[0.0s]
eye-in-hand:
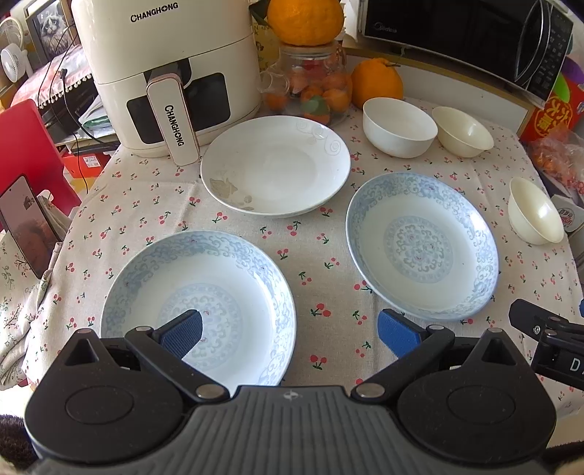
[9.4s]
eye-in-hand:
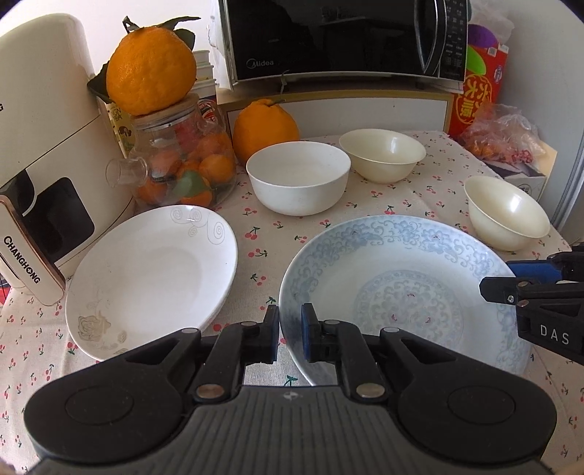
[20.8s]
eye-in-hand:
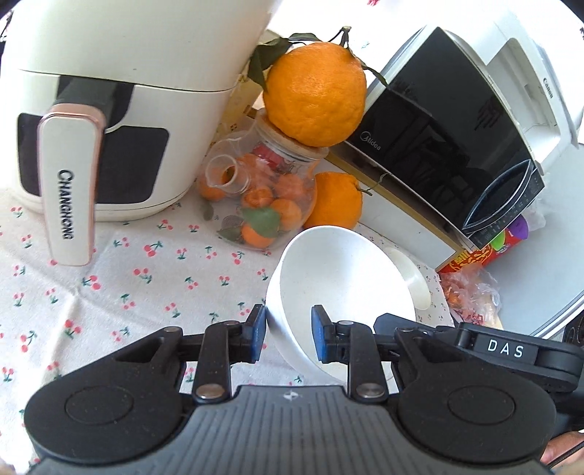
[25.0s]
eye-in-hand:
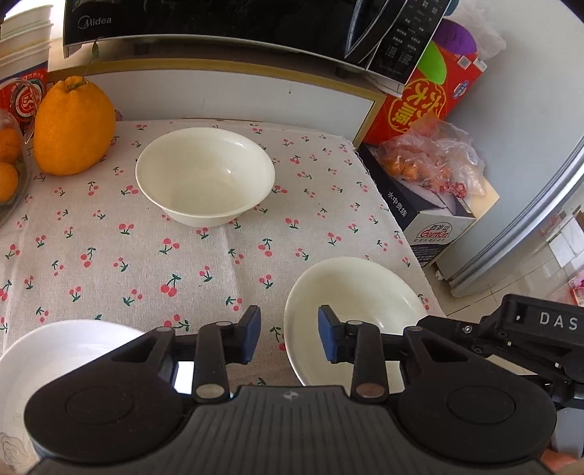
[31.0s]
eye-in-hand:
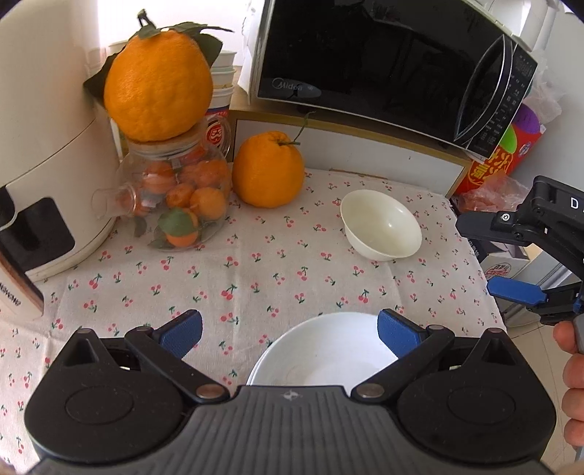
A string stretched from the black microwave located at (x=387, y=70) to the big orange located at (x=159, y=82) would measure 11.4 in.
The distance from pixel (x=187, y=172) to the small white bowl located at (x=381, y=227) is 10.2 in.
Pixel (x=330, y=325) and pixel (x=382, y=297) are 4.2 in apart.
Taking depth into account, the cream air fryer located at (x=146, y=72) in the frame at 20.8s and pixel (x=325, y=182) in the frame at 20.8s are 10.2 in apart.
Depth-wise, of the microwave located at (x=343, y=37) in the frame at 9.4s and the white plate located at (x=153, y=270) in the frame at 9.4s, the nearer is the white plate.
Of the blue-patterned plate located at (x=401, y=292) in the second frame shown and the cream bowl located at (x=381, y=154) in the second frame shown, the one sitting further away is the cream bowl.
